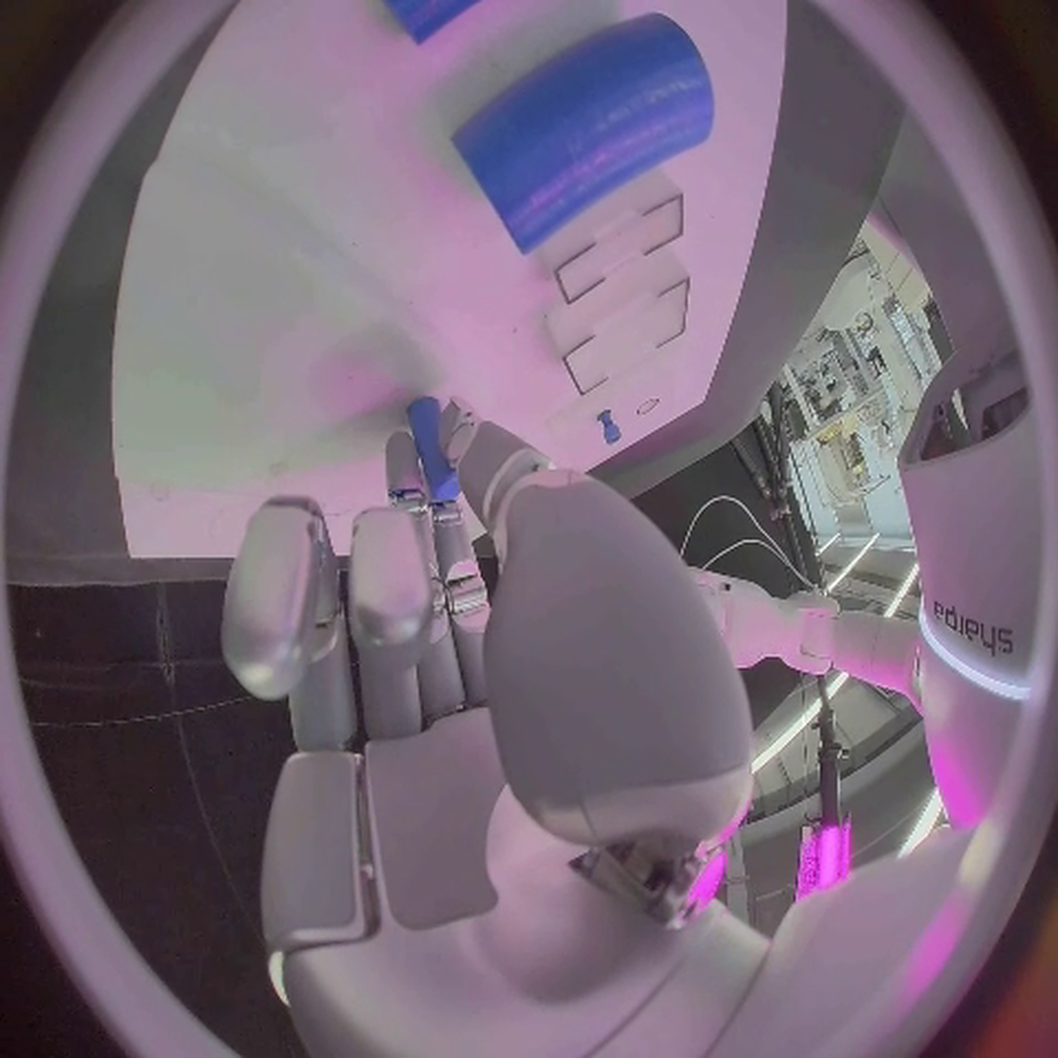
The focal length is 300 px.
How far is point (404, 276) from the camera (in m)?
0.09
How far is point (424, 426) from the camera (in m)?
0.13
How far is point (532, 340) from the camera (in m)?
0.14
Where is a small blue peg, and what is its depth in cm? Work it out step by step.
Location: (430, 448)
Endpoints: (421, 400), (446, 500)
Size in the image = √((446 − 421)² + (500 − 400)²) = 103 px
Physical size ≈ 4.3 cm
Depth = focal length × physical size ÷ size in the image = 300 × 4.3 ÷ 103 = 12.5 cm
